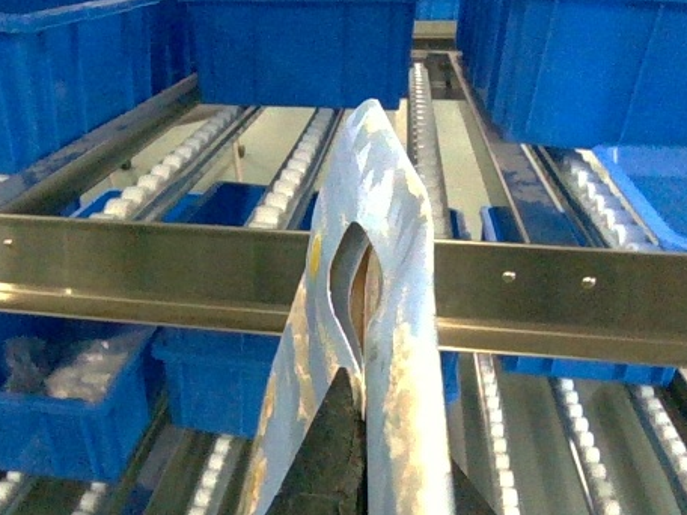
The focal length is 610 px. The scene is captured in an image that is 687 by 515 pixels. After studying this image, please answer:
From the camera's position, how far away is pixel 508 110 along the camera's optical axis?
0.681 m

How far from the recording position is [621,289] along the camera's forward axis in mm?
458

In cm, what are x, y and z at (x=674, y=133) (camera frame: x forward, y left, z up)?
(62.4, -33.2, 12.5)

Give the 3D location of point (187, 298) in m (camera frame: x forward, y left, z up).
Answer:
(0.507, 0.132, -0.035)

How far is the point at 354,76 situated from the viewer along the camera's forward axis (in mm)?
856

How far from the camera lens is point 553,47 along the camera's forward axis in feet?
1.931

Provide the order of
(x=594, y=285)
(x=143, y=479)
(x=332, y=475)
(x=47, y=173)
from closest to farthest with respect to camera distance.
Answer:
(x=332, y=475)
(x=594, y=285)
(x=47, y=173)
(x=143, y=479)

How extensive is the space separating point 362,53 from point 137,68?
308 millimetres

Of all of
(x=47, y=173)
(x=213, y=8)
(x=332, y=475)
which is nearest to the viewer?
(x=332, y=475)

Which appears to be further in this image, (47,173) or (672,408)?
(672,408)

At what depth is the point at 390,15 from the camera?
81.4 cm

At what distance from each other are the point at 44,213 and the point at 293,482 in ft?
1.860

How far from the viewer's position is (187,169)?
26.86 inches

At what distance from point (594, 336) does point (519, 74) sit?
0.982ft

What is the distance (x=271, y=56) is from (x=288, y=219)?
375 millimetres

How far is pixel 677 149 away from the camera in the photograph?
0.618 meters

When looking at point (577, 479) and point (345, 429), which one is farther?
point (577, 479)

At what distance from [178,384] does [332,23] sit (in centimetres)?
58.6

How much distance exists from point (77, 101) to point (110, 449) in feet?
1.695

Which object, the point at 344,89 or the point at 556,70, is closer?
the point at 556,70

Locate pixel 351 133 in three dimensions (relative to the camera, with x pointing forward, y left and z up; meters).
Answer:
(0.133, -0.002, 0.027)

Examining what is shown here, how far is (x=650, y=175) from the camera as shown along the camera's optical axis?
2.030ft

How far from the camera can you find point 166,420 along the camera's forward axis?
106.7 cm
